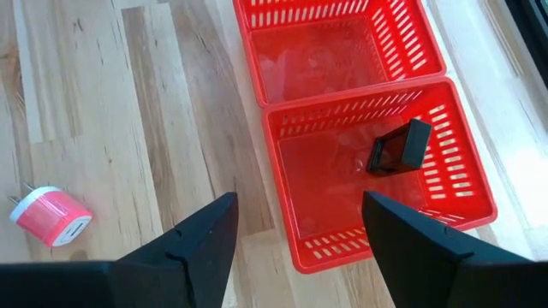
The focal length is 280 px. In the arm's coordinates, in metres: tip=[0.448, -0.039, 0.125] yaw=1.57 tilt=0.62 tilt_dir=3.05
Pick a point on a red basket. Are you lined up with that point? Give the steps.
Red basket: pixel (322, 132)
Where the gripper would land if lowered straight down: (287, 211)
Error right in the image ≈ 0.037 m
Error up in the image ≈ 0.074 m
Image right, in the arm's axes = (cos(yaw), sin(yaw)) = (cos(1.57), sin(1.57)) = (0.001, 1.000)
Image up, in the arm's axes = (-sin(yaw), cos(yaw)) = (-1.000, 0.001)
Move = error right * image right + error up * image up = 0.037 * (0.001, 1.000) + 0.074 * (-1.000, 0.001) = (-0.074, 0.037) m
Target = tip + move = (0.448, -0.039) + (-0.074, 0.037) = (0.374, -0.002) m
Length of the move = sqrt((-0.074)^2 + 0.037^2) = 0.083 m
Lined up (within 0.02 m)? 0.083 >= 0.02, so no
